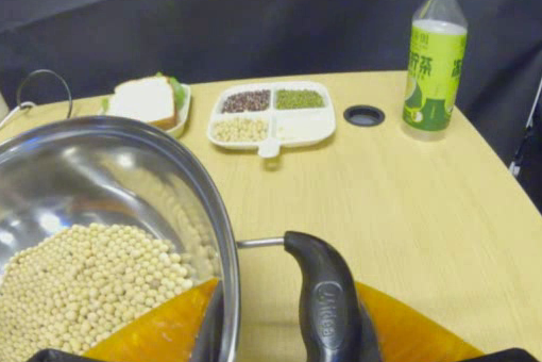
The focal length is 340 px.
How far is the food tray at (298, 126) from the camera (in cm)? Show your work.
Real size ≈ 16.6 cm
Edge pixels: (209, 123), (335, 116)
Apparent size = sqrt((335 - 209)^2 + (123 - 116)^2) = 126 px
Depth = focal length * real size / apparent size = 340 * 16.6 / 126 = 44.8 cm
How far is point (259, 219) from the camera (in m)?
0.315
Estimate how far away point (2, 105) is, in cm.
54.9
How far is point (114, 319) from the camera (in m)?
0.168
